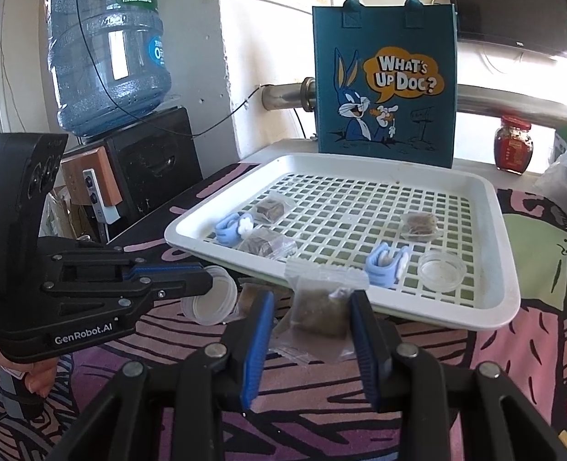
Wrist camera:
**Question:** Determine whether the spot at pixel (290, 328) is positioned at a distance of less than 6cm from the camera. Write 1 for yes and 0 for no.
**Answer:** 0

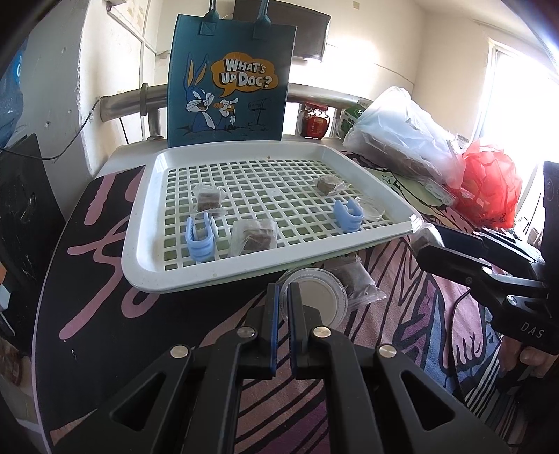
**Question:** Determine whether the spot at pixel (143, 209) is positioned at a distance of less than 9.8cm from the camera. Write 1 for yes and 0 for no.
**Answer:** 0

